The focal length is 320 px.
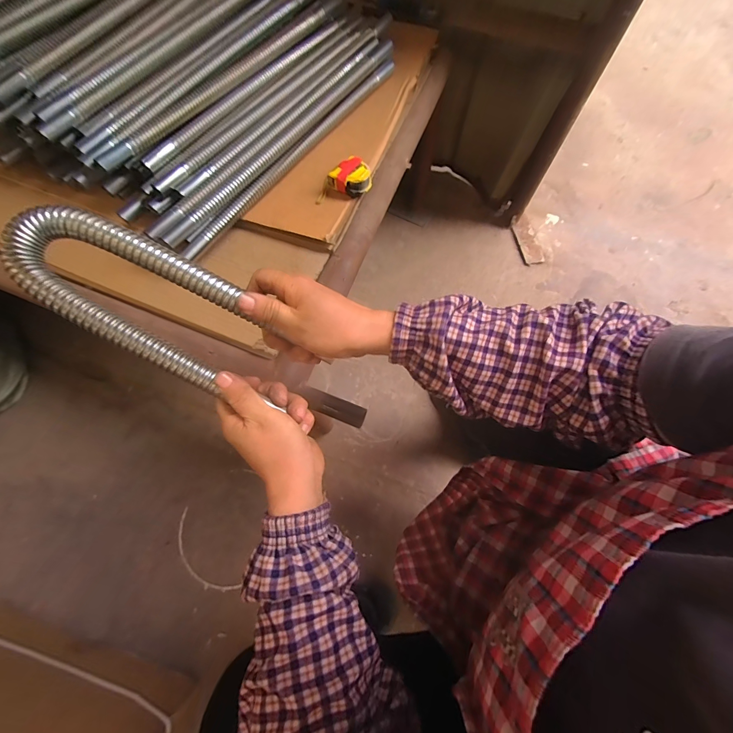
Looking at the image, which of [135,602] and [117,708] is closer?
[117,708]

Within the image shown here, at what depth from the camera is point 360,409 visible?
472 mm

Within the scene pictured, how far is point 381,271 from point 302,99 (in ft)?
1.512

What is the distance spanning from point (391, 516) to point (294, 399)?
57.5 cm

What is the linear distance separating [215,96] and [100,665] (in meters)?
1.083

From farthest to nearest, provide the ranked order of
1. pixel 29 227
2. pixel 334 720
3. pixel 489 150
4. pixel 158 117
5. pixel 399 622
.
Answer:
1. pixel 489 150
2. pixel 399 622
3. pixel 158 117
4. pixel 29 227
5. pixel 334 720

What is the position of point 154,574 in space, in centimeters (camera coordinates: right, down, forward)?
(-47.9, 47.1, 73.3)

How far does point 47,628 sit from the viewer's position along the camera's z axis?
26.89 inches

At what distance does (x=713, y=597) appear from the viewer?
0.488 feet

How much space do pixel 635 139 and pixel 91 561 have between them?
207.1cm

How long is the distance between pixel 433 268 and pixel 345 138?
45.2 cm

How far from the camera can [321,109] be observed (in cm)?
60.2

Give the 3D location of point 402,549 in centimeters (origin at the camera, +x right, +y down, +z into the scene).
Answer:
(6.6, 33.6, 59.7)

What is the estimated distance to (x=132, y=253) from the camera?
273 mm

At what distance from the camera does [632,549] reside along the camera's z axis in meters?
0.168

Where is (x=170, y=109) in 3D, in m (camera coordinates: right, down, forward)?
(-0.328, -0.429, 0.541)

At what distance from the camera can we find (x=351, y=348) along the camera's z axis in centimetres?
28.7

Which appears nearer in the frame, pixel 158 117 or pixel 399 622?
pixel 158 117

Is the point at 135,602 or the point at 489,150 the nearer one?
the point at 135,602

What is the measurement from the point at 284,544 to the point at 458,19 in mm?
1005

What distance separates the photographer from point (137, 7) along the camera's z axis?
565mm

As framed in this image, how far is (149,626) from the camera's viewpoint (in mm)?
698

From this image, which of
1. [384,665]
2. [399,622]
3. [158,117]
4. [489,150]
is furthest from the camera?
[489,150]
